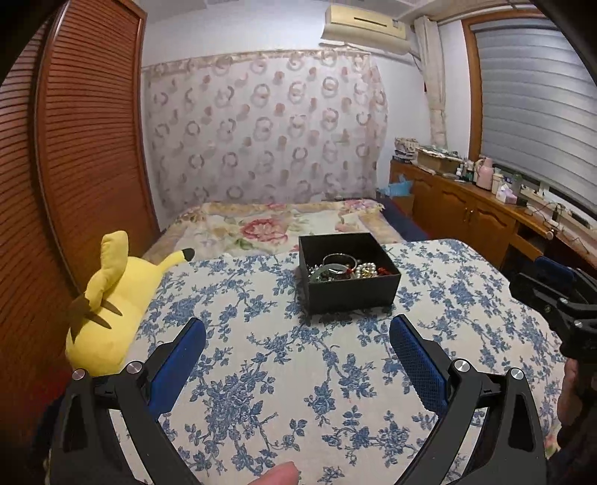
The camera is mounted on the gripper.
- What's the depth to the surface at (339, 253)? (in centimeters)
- That's 39.7 centimeters.
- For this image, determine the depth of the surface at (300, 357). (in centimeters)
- About 24.6 centimeters.
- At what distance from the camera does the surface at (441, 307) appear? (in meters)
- Looks like 0.298 meters.
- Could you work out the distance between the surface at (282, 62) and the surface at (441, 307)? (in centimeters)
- Close to 221.3 centimeters.
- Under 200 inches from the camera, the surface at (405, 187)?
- yep
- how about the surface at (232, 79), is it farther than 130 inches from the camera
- nope
